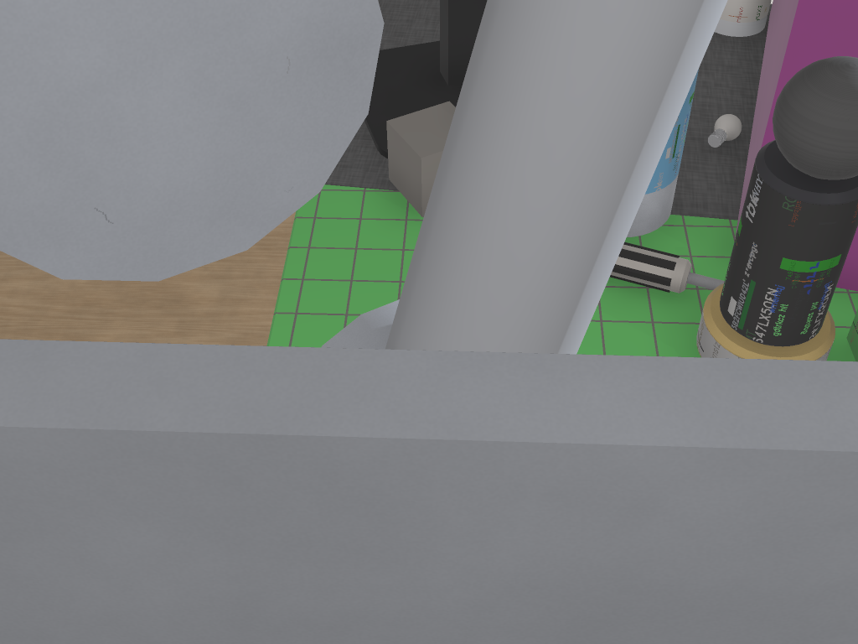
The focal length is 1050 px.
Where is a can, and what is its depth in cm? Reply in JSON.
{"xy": [788, 251], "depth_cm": 61.4}
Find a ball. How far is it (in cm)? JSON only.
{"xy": [820, 119], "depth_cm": 55.1}
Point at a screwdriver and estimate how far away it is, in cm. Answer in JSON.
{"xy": [658, 270], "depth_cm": 74.4}
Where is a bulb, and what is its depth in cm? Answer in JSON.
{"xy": [725, 130], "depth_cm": 87.3}
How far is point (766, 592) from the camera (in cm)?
19.8
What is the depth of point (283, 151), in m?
0.247
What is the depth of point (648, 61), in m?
0.344
